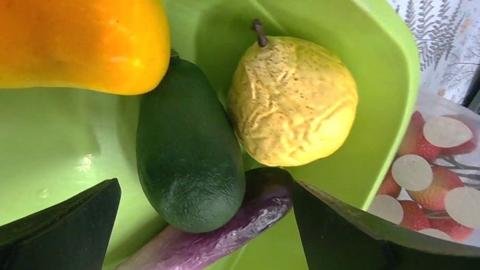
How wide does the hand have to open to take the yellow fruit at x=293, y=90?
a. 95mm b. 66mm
b.
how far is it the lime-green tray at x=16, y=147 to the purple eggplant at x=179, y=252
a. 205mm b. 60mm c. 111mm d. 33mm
c.
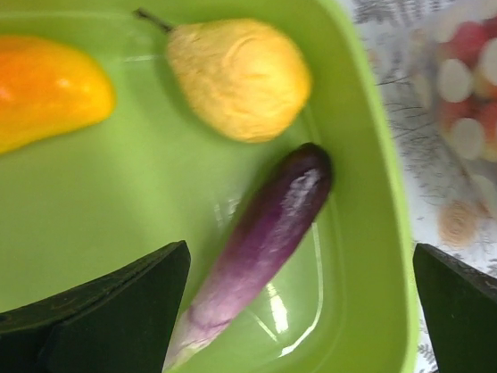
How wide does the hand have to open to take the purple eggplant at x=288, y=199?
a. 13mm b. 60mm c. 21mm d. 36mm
d.
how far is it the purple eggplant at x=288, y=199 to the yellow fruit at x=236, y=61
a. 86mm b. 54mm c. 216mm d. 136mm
a.
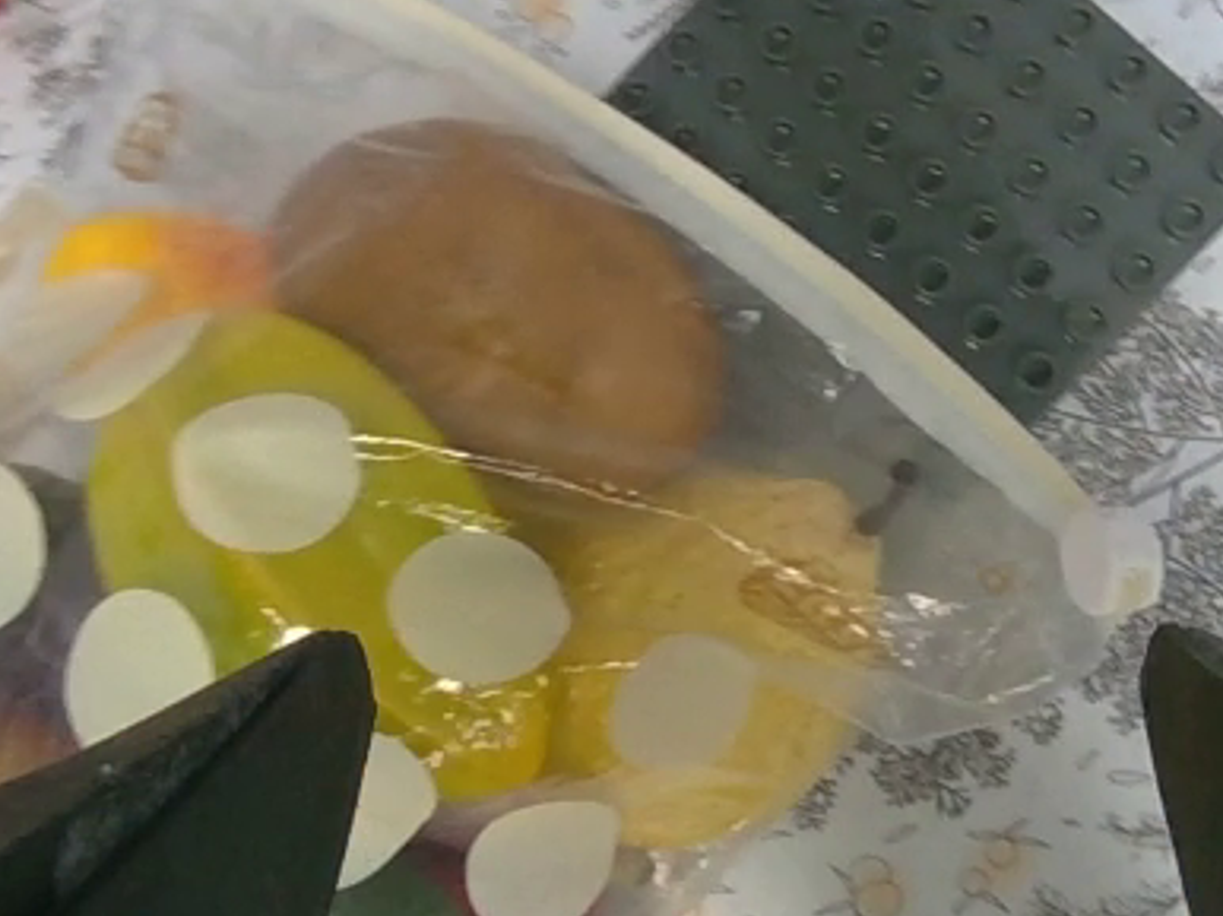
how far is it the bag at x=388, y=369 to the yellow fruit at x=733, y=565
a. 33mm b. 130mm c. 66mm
c.
